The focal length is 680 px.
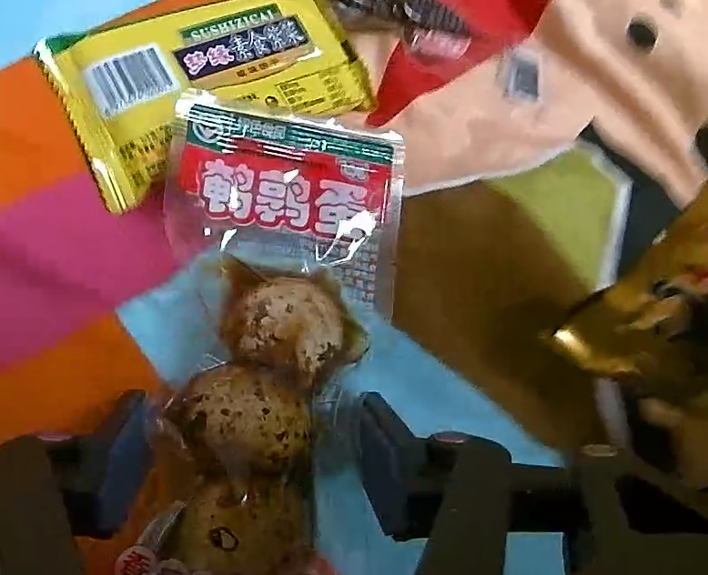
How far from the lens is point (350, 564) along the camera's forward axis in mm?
156

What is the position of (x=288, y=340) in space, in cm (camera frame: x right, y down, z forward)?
(-1.5, 1.2, 15.7)

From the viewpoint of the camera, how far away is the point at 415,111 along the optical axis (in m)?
0.24

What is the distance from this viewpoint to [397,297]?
0.19m

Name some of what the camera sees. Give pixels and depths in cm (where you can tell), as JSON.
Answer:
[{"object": "red label", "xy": [284, 198], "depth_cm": 17.5}, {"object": "yellow snack packet", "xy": [201, 84]}]

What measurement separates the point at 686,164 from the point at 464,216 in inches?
4.48

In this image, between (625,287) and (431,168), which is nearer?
(625,287)

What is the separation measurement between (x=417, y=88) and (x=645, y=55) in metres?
0.10

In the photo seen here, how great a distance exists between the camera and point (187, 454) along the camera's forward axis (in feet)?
0.45

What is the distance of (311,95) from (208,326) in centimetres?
9.1

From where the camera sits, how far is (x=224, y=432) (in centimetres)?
13.6

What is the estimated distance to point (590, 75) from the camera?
0.865 ft

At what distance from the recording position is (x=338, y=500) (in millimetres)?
163

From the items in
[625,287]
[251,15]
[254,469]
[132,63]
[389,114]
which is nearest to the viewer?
[254,469]

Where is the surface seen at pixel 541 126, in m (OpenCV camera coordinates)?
(0.073, -0.060, 0.249)

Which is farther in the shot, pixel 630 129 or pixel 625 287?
pixel 630 129

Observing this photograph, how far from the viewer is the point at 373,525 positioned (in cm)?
16.2

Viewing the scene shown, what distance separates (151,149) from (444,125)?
10.8cm
